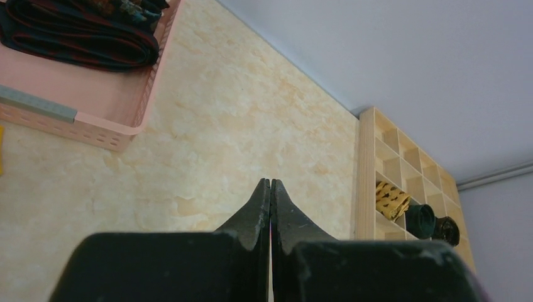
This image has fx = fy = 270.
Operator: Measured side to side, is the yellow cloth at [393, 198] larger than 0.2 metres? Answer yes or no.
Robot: no
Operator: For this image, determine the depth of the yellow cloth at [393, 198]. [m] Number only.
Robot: 0.607
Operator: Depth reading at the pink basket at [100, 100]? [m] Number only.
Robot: 0.371
